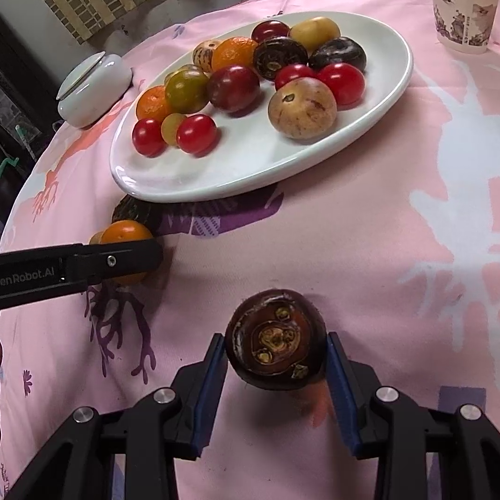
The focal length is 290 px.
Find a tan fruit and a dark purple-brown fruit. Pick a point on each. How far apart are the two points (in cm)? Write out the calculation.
Tan fruit: pixel (204, 52), depth ≈ 22.1 cm
Dark purple-brown fruit: pixel (276, 347), depth ≈ 10.8 cm
Offset in the image plane ≈ 25.7 cm
Depth offset = 22.1 − 10.8 = 11.3 cm
Total distance = √(offset in the image plane² + depth offset²) = √(25.7² + 11.3²) = 28.1 cm
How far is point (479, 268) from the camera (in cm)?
11.3
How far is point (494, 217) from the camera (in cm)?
11.7
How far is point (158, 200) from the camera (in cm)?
15.2
